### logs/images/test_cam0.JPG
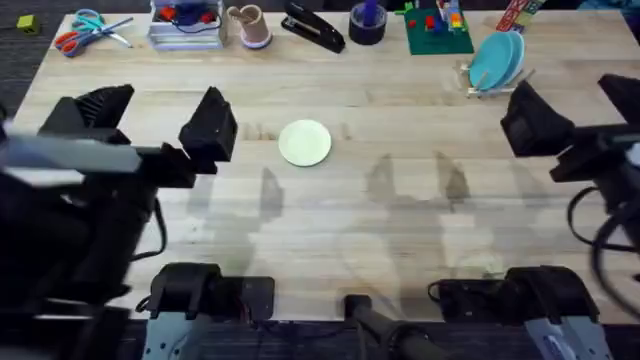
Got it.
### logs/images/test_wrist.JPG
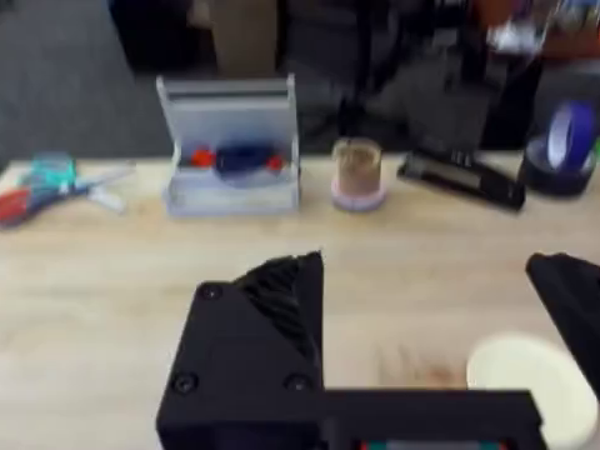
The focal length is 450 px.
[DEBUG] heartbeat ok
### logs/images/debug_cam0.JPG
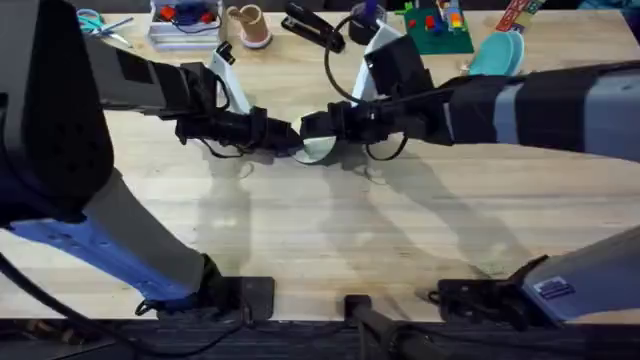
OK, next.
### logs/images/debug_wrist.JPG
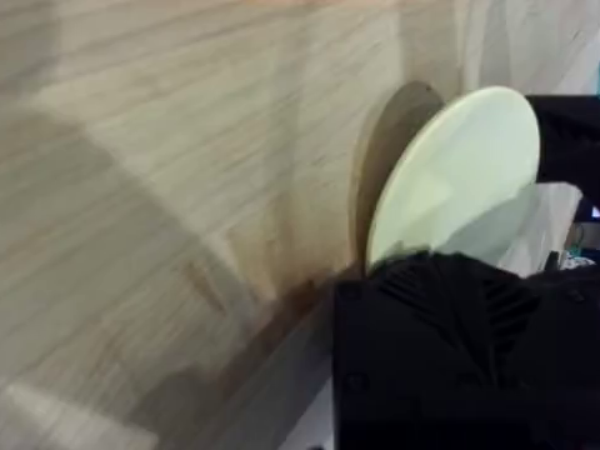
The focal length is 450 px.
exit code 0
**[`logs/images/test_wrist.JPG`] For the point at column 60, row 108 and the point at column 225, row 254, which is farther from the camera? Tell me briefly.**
Looks like the point at column 60, row 108.

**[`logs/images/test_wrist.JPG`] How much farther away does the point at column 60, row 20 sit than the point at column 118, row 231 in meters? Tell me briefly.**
Roughly 3.7 m.

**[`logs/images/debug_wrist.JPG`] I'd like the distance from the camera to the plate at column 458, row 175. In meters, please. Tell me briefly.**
0.2 m or so.

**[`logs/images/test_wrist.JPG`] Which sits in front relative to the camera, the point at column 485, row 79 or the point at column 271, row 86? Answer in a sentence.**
It's the point at column 271, row 86.

